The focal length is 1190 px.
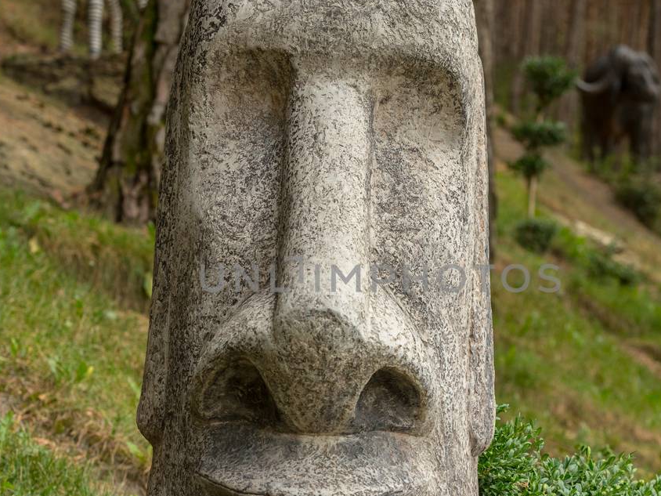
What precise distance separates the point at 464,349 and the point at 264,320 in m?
0.56

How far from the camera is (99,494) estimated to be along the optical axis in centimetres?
446

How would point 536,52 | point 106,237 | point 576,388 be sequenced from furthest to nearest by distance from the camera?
point 536,52 > point 576,388 > point 106,237

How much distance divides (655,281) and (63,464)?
10617 mm

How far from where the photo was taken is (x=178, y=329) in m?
2.75

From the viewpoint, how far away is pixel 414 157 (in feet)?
8.91

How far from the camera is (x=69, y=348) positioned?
5527 millimetres

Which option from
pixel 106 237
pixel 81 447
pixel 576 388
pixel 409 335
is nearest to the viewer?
pixel 409 335

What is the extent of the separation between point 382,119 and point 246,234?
1.34ft

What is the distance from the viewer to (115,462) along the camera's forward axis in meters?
4.98

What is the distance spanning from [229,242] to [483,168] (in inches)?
26.7

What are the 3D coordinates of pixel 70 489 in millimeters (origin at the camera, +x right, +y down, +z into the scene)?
(-945, 876, 4347)

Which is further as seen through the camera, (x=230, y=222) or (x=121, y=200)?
(x=121, y=200)

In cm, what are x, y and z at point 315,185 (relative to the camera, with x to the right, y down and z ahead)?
(-3, -13, 251)

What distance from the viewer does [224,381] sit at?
260cm

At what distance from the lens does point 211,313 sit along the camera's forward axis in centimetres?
266

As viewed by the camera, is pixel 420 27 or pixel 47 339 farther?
pixel 47 339

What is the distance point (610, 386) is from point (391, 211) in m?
6.63

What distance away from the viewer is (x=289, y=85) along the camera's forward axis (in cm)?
267

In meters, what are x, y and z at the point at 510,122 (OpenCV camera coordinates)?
(3.31, -2.31, 21.86)

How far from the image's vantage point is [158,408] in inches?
113

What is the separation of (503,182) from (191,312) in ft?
46.7
